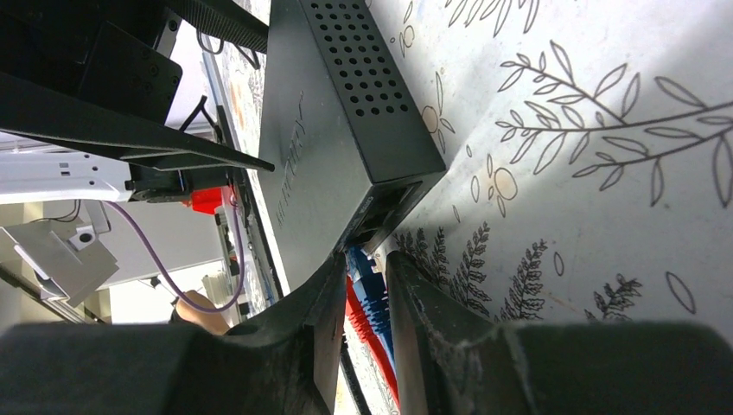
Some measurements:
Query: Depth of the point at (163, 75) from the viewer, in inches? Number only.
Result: 8
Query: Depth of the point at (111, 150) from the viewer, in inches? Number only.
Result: 7
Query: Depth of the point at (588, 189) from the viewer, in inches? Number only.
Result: 3
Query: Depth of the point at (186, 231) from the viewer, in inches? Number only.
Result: 89
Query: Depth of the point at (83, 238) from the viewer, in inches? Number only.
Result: 35
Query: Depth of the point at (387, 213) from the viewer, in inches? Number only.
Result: 5
